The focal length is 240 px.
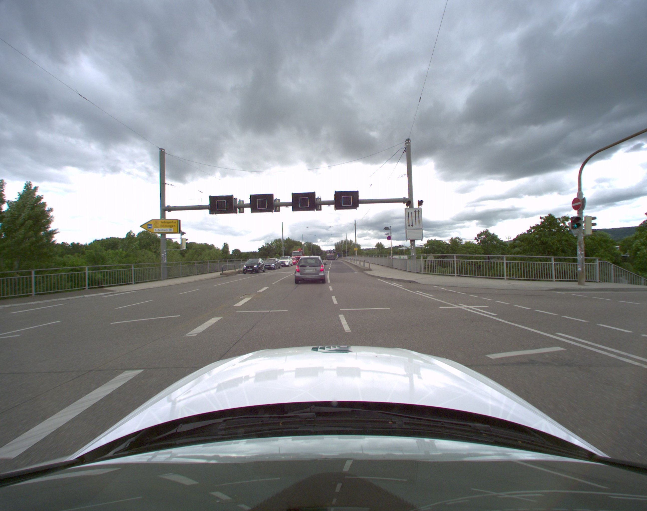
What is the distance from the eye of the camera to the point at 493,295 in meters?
9.34

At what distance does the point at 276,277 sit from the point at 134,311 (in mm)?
10843

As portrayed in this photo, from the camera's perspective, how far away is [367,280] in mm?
14806

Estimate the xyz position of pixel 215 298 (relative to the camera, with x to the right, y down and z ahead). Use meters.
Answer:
(-4.48, 1.76, 9.67)

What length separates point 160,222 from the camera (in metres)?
18.7

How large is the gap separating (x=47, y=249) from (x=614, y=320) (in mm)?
24200

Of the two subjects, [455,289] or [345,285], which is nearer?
[455,289]

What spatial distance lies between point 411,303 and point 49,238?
1927 centimetres

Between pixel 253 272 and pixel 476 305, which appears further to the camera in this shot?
pixel 253 272

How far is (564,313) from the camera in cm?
628

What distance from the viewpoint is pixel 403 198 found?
18488 mm

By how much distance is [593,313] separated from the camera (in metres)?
6.31

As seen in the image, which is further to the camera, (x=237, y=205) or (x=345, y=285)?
(x=237, y=205)

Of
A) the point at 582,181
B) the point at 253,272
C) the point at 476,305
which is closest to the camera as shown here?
the point at 476,305

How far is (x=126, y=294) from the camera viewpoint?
11963 millimetres

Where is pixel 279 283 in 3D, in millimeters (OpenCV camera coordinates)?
(-2824, 1703, 14183)

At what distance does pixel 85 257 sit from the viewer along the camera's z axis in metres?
22.4

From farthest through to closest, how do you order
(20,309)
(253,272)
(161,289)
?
(253,272), (161,289), (20,309)

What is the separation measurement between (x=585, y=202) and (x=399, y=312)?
11.5 metres

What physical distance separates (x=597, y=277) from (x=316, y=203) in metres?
18.6

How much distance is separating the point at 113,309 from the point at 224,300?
3.47 metres

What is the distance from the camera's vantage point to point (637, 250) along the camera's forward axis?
2068 centimetres

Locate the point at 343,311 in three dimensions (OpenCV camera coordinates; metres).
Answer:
(0.44, 1.62, 6.96)
